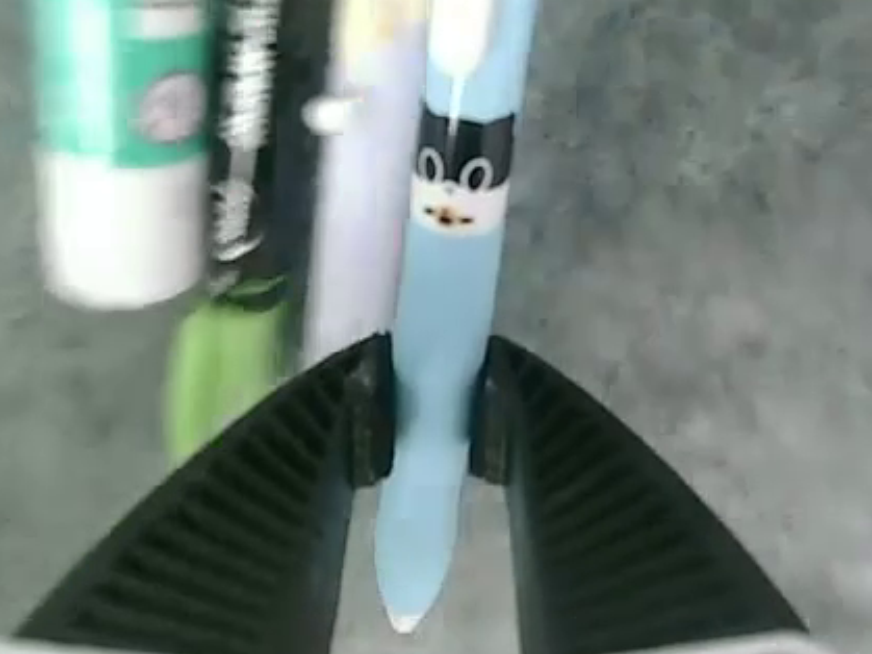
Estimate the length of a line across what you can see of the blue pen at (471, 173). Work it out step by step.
True size ~ 1.2 cm
Endpoints: (412, 167), (507, 178)
Size in pixels = sqrt((507 - 412)**2 + (178 - 167)**2) = 96 px
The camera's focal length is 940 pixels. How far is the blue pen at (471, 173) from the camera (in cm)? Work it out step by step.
Distance = focal length * true size / size in pixels = 940 * 1.2 / 96 = 11.8 cm
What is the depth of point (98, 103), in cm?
12.0
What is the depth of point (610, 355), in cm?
15.6
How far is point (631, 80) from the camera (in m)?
0.135
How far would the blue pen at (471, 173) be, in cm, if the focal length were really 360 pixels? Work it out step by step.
Distance = focal length * true size / size in pixels = 360 * 1.2 / 96 = 4.5 cm
